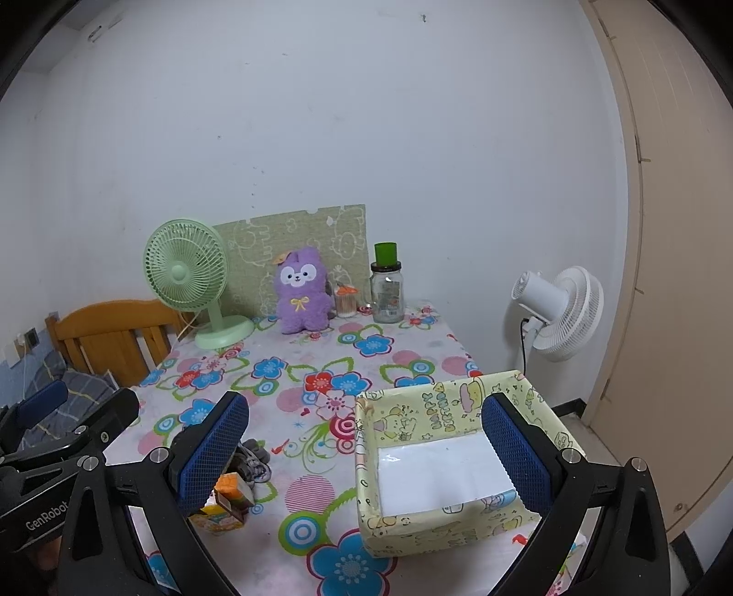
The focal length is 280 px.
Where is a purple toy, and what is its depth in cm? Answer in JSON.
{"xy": [303, 303], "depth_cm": 65.7}
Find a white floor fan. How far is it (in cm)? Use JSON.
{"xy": [566, 309], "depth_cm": 62.8}
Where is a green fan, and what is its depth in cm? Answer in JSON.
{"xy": [187, 267], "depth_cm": 50.7}
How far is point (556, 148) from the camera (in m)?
0.647
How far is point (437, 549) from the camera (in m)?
0.188
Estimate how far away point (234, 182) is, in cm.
65.3
